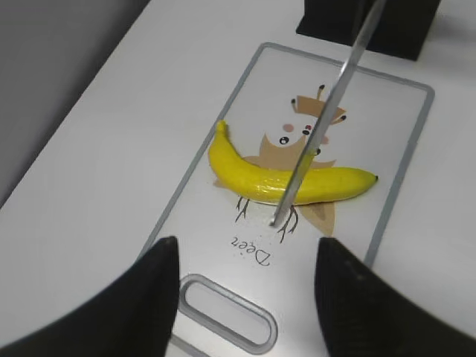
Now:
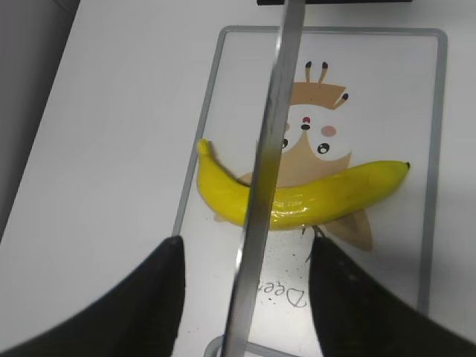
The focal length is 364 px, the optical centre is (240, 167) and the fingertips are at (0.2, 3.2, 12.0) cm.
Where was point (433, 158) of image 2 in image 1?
[398, 179]
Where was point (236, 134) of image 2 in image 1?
[250, 124]
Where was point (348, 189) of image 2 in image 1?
[325, 182]
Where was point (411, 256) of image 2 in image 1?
[361, 249]
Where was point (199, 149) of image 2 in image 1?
[218, 127]
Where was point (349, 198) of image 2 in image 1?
[323, 188]
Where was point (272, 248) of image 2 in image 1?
[253, 215]
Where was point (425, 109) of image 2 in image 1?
[401, 141]
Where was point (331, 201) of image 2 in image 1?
[309, 186]
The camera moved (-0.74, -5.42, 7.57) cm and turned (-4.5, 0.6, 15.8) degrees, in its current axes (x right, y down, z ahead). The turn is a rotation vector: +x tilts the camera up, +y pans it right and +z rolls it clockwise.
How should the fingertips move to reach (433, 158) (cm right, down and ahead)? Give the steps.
Same point in image 1: (398, 179)
Lens distortion: small
With the camera's turn undone = (398, 179) rotated by (4.5, -0.6, -15.8) degrees = (388, 108)
Shift in y = 108 - 158 = -50 px
Pixels from centre = 108 - 167 = -59 px
Depth = (focal length · move down - pixels from centre · move ahead) / shift = (364 · (-5.42) - (-59) · 7.57) / (-50) = (-1972.88 - (-446.63)) / (-50) = -1526.25 / (-50) = 30.5 cm
Right of the camera = (x - centre x) · depth / focal length = (433 - 240) · 30.5 / 364 = 16.2 cm
Down from the camera = (y - centre y) · depth / focal length = (158 - 167) · 30.5 / 364 = -0.8 cm
Offset = (right, down, depth) - fingertips = (16.2, -0.8, 30.5) - (0.2, 3.2, 12.0) = (16.0, -4.0, 18.5) cm
If I closed now, would that point be between the fingertips? no
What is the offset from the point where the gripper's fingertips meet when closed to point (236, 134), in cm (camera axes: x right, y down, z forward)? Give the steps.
Same point in image 1: (250, 124)
Lens distortion: small
With the camera's turn undone = (250, 124) rotated by (4.5, -0.6, -15.8) degrees = (230, 94)
Shift in y = 94 - 134 = -40 px
Pixels from centre = 94 - 167 = -73 px
Depth = (focal length · move down - pixels from centre · move ahead) / shift = (364 · (-5.42) - (-73) · 7.57) / (-40) = (-1972.88 - (-552.61)) / (-40) = -1420.27 / (-40) = 35.5 cm
Right of the camera = (x - centre x) · depth / focal length = (236 - 240) · 35.5 / 364 = -0.4 cm
Down from the camera = (y - centre y) · depth / focal length = (134 - 167) · 35.5 / 364 = -3.2 cm
Offset = (right, down, depth) - fingertips = (-0.4, -3.2, 35.5) - (0.2, 3.2, 12.0) = (-0.6, -6.4, 23.5) cm
If I closed now, would that point be between the fingertips? no
